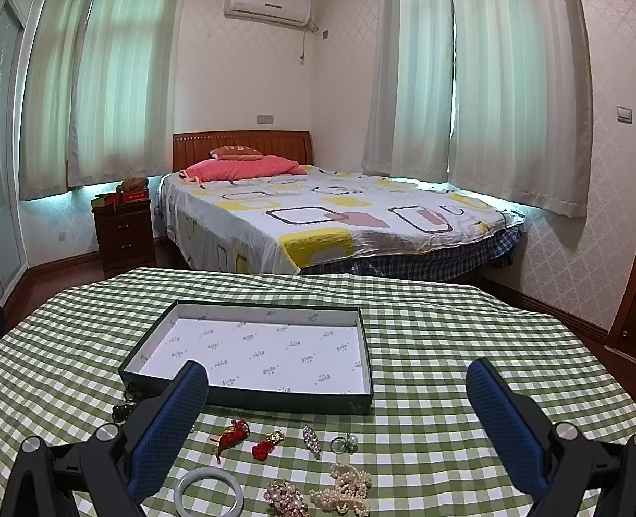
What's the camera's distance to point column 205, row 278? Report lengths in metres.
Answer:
0.730 metres
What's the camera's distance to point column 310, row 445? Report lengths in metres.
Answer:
0.298 metres
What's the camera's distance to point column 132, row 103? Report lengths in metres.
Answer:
2.039 metres
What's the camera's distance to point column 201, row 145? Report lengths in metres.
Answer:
2.524 metres
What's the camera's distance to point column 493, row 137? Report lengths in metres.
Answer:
1.517 metres
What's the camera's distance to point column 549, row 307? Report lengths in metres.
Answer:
1.460 metres
